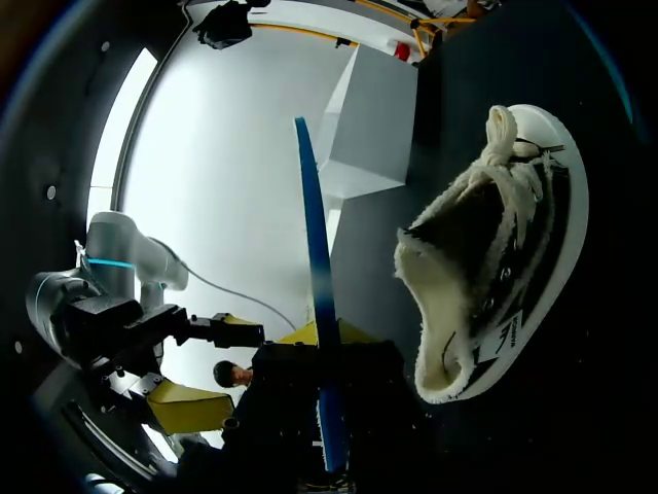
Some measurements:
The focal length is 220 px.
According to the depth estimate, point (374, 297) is 0.4 m from the camera.
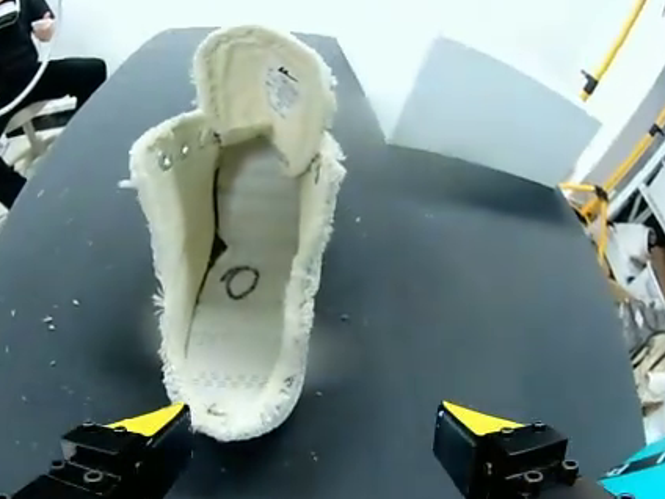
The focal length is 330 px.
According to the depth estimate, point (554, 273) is 0.3 m from the camera.
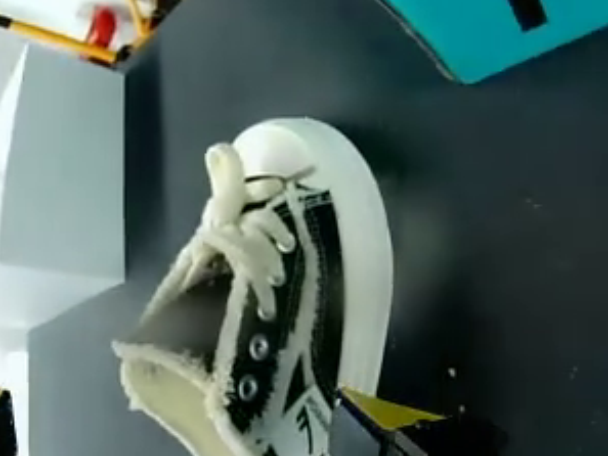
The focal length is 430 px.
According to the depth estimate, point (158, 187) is 0.4 m from the camera.
